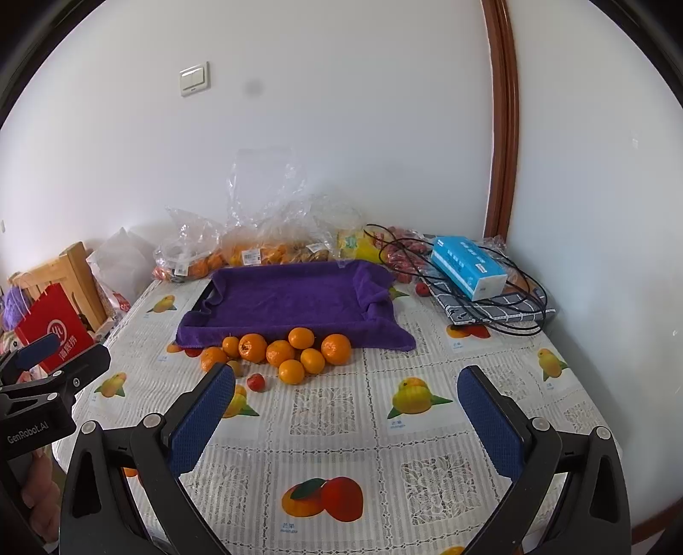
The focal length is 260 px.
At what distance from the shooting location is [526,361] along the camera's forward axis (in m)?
0.334

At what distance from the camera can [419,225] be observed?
0.704 m

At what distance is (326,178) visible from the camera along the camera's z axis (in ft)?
2.062

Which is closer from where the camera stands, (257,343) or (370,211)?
(257,343)

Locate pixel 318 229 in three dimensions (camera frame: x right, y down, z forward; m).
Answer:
(-0.055, -0.120, 0.512)

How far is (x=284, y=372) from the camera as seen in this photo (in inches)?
12.95

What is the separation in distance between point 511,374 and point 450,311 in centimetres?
15.3

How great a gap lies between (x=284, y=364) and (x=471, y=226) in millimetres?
652

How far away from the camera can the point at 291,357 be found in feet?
1.172

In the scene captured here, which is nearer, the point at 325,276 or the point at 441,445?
the point at 441,445

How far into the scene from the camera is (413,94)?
50.4 cm

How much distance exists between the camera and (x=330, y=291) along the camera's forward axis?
20.32 inches

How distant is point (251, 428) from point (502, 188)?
30.42 inches

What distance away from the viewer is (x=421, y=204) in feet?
2.199

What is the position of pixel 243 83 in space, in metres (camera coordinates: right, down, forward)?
(-0.254, -0.514, 0.470)

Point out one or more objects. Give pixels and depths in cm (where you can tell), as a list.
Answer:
- blue tissue box (468,266): 45.2 cm
- purple towel (290,299): 50.0 cm
- small brown kiwi (235,366)
- small red fruit (257,382): 32.1 cm

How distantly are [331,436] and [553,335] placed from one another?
1.711 ft

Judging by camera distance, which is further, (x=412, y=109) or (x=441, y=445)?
(x=412, y=109)
